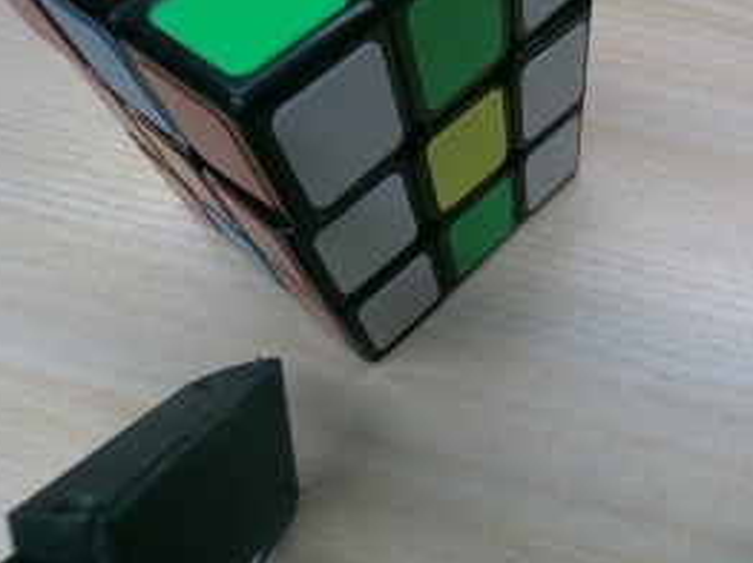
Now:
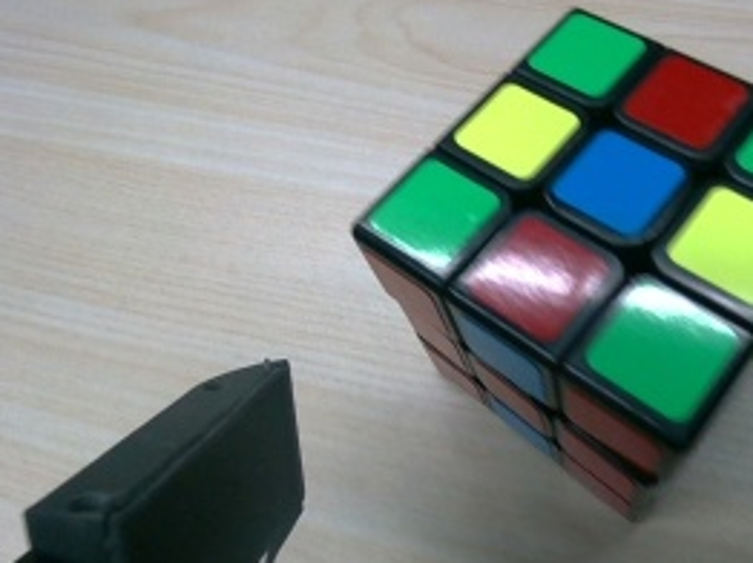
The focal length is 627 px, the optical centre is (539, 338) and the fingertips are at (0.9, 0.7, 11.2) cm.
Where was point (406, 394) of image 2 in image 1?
[158, 231]
